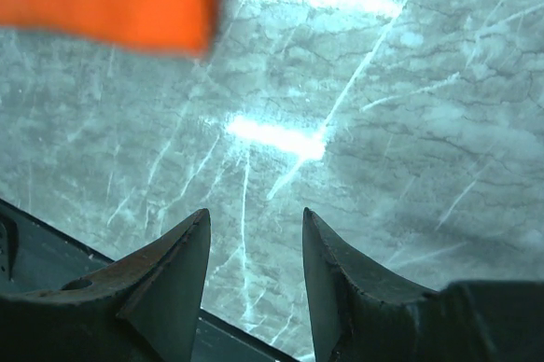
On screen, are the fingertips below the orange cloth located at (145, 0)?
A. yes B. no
A
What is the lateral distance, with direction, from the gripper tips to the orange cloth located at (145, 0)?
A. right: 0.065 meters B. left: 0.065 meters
B
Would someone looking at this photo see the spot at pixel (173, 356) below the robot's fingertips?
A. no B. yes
B
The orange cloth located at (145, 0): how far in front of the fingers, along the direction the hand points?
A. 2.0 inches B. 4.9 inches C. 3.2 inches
B
